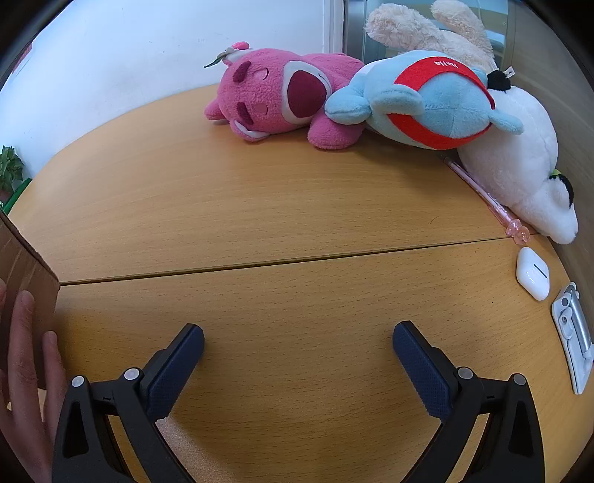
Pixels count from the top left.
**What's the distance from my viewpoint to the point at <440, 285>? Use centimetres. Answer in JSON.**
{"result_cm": 12.6}

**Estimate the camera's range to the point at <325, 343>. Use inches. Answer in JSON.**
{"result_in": 4.3}

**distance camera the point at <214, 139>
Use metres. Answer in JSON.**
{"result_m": 0.253}

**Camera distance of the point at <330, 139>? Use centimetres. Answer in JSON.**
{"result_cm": 21.3}

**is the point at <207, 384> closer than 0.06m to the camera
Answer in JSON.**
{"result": false}

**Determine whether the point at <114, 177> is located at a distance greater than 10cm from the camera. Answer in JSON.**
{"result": true}

